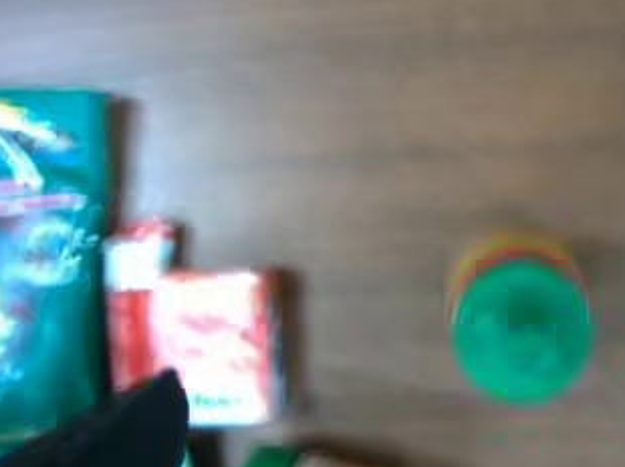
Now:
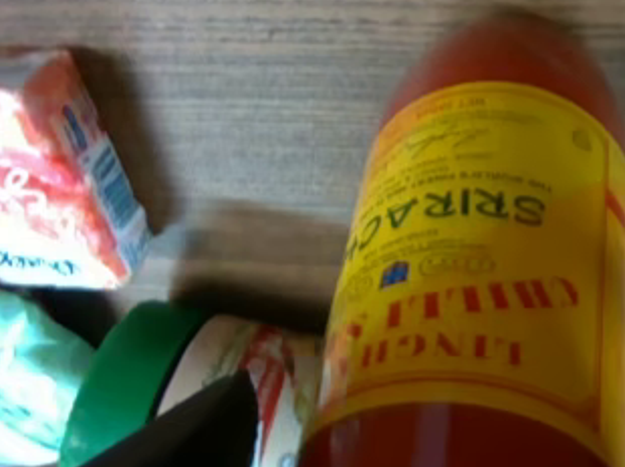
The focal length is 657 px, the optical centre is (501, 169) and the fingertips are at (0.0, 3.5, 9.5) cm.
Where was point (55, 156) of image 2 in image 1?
[260, 316]
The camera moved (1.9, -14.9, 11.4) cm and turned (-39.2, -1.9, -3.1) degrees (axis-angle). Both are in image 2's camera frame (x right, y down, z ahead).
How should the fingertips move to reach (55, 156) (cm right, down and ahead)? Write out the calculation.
Same point in image 1: (260, 316)
Lens distortion: small
With the camera's turn undone = (260, 316) rotated by (39.2, 1.9, 3.1) degrees = (268, -173)
Parallax in y = -173 - 156 = -329 px
Pixels from centre = -173 - 169 = -342 px
Depth = (focal length × move down - pixels from centre × move ahead) / parallax = (657 × (-14.9) - (-342) × 11.4) / (-329) = (-9789.3 - (-3898.8)) / (-329) = -5890.5 / (-329) = 17.9 cm
Right of the camera ≈ -12.3 cm
Down from the camera ≈ -0.4 cm
From the fingertips = (right, down, depth) - fingertips = (-12.3, -0.4, 17.9) - (0.0, 3.5, 9.5) = (-12.3, -3.9, 8.4) cm
Between the fingers? no
